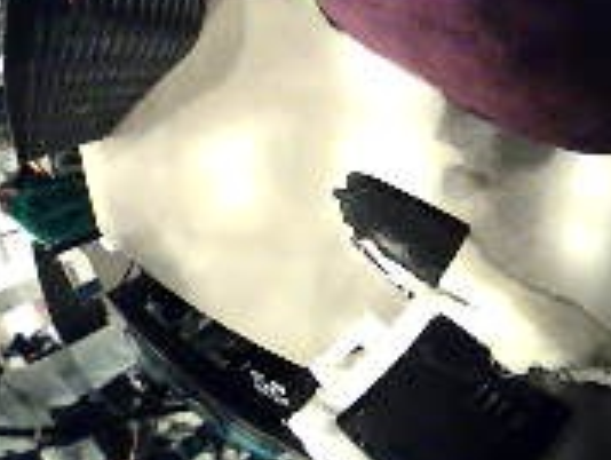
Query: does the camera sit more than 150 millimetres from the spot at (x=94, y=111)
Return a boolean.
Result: True
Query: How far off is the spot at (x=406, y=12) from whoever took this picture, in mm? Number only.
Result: 48
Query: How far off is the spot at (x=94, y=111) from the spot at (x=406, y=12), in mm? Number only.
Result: 289
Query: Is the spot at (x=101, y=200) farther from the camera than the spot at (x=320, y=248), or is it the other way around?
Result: spot at (x=101, y=200)
